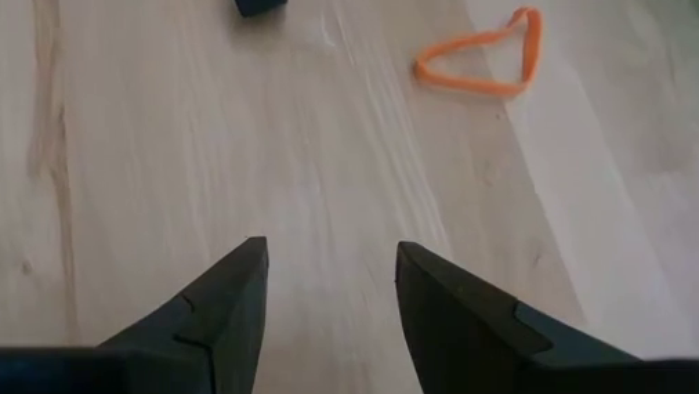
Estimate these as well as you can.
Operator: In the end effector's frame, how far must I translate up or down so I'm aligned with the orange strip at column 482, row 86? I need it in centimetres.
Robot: For the arm to point straight at the orange strip at column 482, row 86, its up/down shift in gripper coordinates is 2.4 cm up.
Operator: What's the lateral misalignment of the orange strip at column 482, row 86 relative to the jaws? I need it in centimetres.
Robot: The TCP must translate sideways to align with the orange strip at column 482, row 86, by 7.5 cm to the right.
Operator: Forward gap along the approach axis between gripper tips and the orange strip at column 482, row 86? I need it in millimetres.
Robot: The forward distance from the fingertips along the gripper's pointing direction to the orange strip at column 482, row 86 is 111 mm.
